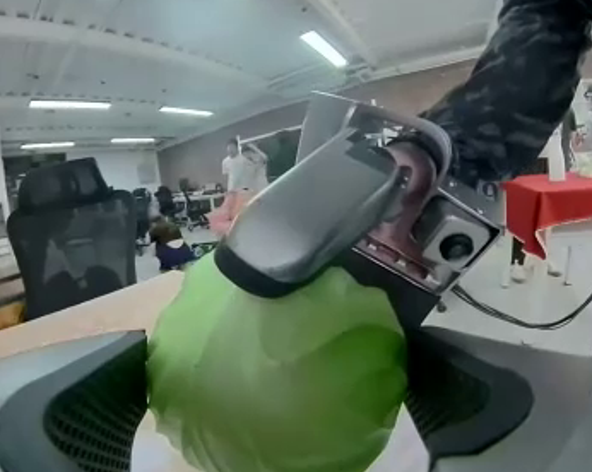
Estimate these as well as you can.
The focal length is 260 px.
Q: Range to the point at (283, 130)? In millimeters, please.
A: 4626 mm
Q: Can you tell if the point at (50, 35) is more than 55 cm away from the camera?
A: Yes
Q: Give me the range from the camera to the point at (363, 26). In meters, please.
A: 2.790 m
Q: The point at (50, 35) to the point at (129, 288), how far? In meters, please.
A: 2.960 m
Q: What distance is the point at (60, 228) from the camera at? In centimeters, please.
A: 71.5 cm
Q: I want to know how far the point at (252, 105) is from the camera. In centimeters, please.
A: 482.3 cm
